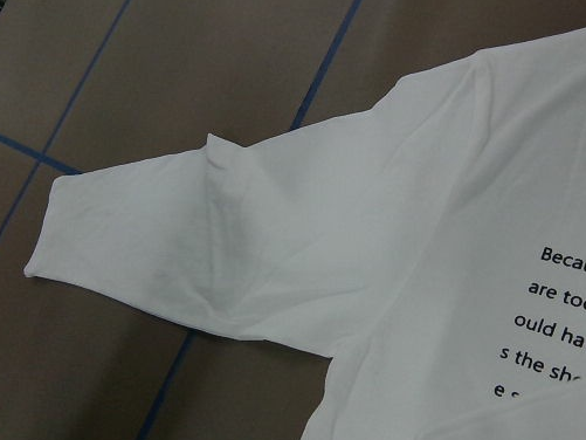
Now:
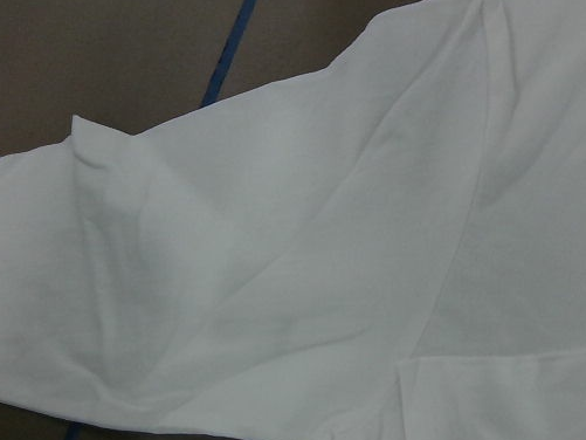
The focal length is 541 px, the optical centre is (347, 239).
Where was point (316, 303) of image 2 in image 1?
[342, 266]
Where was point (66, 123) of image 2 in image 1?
[203, 136]
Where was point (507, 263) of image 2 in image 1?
[461, 250]
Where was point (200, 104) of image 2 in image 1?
[289, 128]
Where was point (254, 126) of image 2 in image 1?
[320, 147]
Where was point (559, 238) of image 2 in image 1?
[496, 236]
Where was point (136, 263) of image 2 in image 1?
[237, 232]
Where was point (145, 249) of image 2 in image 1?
[244, 224]
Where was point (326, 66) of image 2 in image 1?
[369, 109]
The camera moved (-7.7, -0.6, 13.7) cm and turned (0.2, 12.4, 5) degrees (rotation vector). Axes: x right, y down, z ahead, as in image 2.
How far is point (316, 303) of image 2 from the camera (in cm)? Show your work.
Same point in image 1: (342, 266)
Lens distortion: small
Corrected for the turn = (342, 266) rotated by (-0.2, -12.4, -5) degrees = (226, 274)
Parallax in x = 226 - 316 = -90 px
Pixels from centre = 226 - 347 = -121 px
Depth = (focal length × move right - pixels from centre × move ahead) / parallax = (541 × (-7.7) - (-121) × 13.7) / (-90) = (-4165.7 - (-1657.7)) / (-90) = -2508 / (-90) = 27.9 cm
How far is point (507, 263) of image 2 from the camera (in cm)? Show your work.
Same point in image 1: (461, 250)
Lens distortion: small
Corrected for the turn = (461, 250) rotated by (-0.2, -12.4, -5) degrees = (343, 247)
Parallax in x = 343 - 507 = -164 px
Pixels from centre = 343 - 347 = -4 px
Depth = (focal length × move right - pixels from centre × move ahead) / parallax = (541 × (-7.7) - (-4) × 13.7) / (-164) = (-4165.7 - (-54.8)) / (-164) = -4110.9 / (-164) = 25.1 cm
